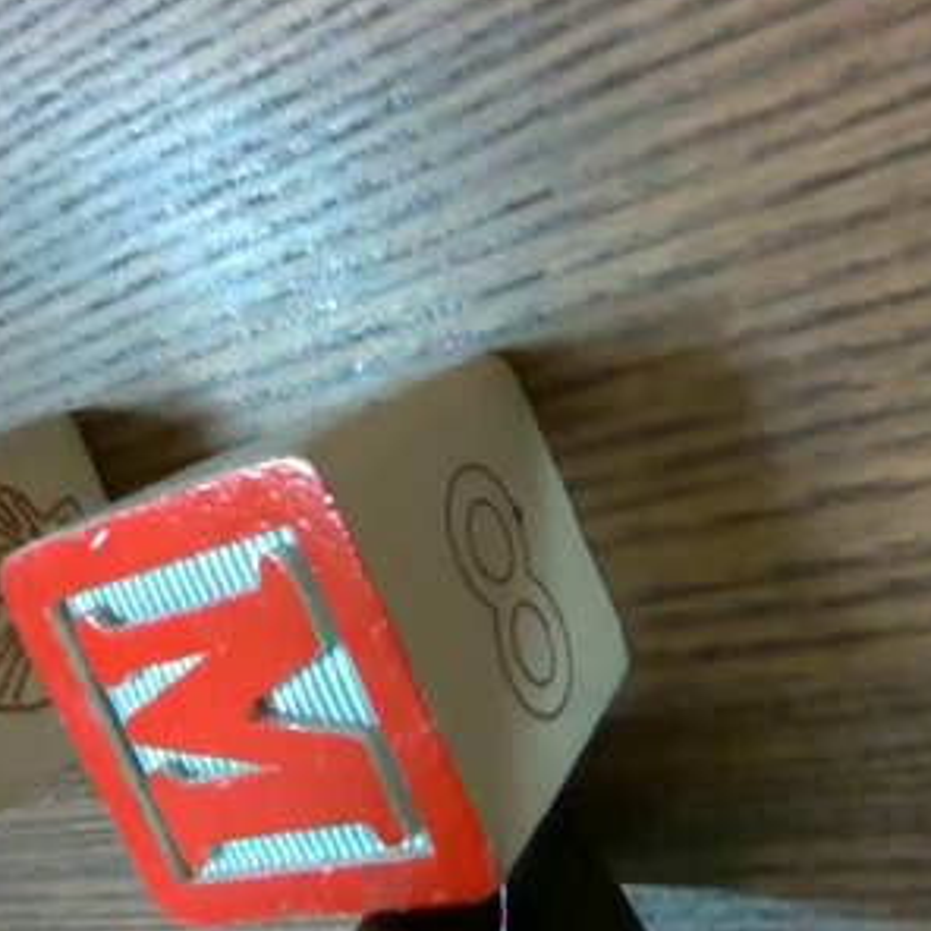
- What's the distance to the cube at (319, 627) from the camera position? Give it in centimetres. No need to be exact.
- 6 cm
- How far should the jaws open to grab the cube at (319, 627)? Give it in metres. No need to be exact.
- 0.04 m
